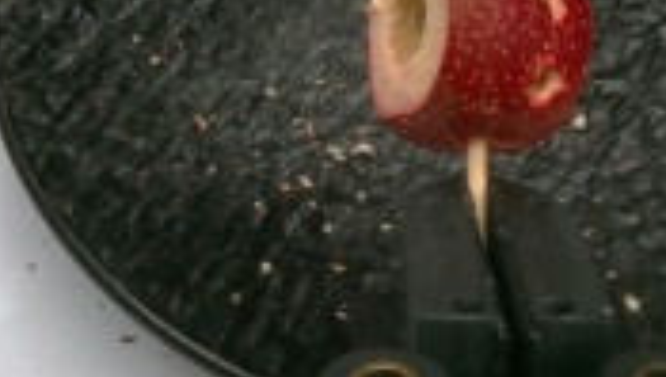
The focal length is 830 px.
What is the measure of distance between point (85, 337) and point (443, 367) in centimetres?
10.5

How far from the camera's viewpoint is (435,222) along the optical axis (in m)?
0.097

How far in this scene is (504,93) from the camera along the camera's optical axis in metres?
0.093

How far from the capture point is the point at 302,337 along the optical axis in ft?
0.486

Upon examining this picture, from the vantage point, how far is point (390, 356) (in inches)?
2.98

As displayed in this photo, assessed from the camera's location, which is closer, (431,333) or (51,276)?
(431,333)

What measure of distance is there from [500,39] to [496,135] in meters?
0.012

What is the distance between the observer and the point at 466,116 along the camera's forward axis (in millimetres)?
96

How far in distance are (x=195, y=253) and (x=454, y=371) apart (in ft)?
0.281

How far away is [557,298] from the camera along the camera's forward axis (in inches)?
3.12

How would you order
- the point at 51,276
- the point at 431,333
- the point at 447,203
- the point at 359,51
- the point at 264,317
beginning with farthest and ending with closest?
1. the point at 359,51
2. the point at 51,276
3. the point at 264,317
4. the point at 447,203
5. the point at 431,333

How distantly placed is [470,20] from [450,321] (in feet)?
0.114

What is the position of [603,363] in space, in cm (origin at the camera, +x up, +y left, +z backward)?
(-1.7, -2.6, -7.6)

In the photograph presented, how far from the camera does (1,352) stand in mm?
163

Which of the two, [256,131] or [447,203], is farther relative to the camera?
[256,131]

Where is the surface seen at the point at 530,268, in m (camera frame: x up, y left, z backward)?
(-0.008, -0.021, -0.085)

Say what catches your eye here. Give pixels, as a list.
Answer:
- skewer (473, 177)

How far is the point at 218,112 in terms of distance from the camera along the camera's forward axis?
0.178 meters
